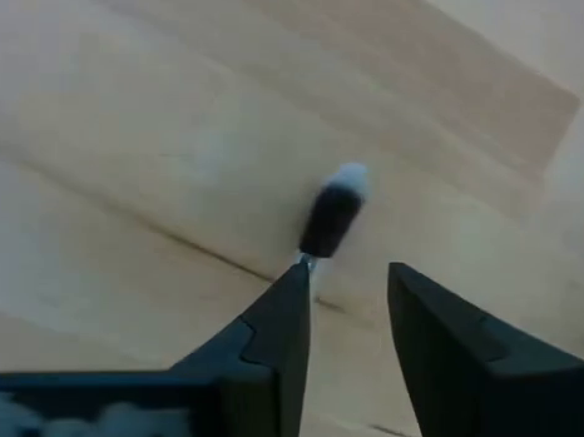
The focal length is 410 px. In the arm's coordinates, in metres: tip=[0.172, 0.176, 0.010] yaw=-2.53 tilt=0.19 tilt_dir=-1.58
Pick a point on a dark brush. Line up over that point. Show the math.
Dark brush: at (332, 218)
Spot straight below the gripper: (342, 257)
Error right in the image ≈ -0.004 m
Error up in the image ≈ 0.014 m
Image right, in the arm's axes = (cos(yaw), sin(yaw)) = (cos(-2.53), sin(-2.53)) = (-0.819, -0.574)
Image up, in the arm's axes = (-sin(yaw), cos(yaw)) = (0.574, -0.819)
Move = error right * image right + error up * image up = -0.004 * (-0.819, -0.574) + 0.014 * (0.574, -0.819) = (0.011, -0.009) m
Target = tip + move = (0.172, 0.176) + (0.011, -0.009) = (0.183, 0.167) m
Length of the move = sqrt(0.011^2 + (-0.009)^2) = 0.014 m
Already lined up (within 0.02 m)? 0.014 < 0.02, so yes
